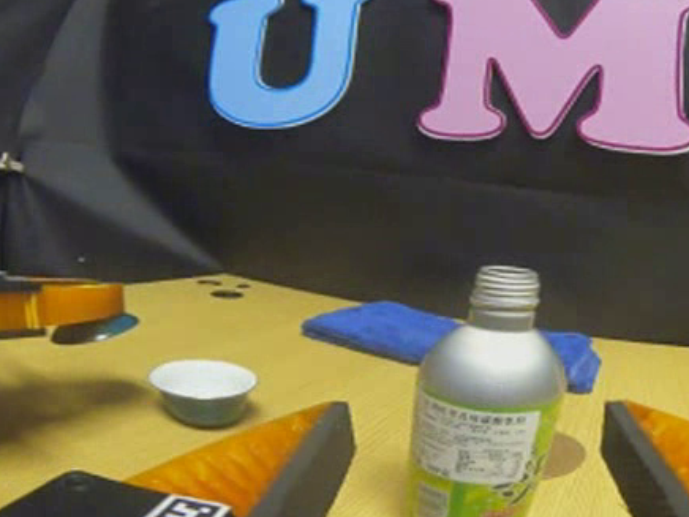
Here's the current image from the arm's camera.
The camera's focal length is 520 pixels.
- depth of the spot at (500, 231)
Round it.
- 66 cm
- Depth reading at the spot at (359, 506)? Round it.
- 29 cm
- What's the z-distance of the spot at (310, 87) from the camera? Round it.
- 72 cm
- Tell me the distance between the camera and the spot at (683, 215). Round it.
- 53 cm
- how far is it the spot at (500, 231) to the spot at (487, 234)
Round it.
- 2 cm
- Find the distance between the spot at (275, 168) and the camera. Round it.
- 80 cm
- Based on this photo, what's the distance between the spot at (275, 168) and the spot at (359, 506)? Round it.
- 63 cm
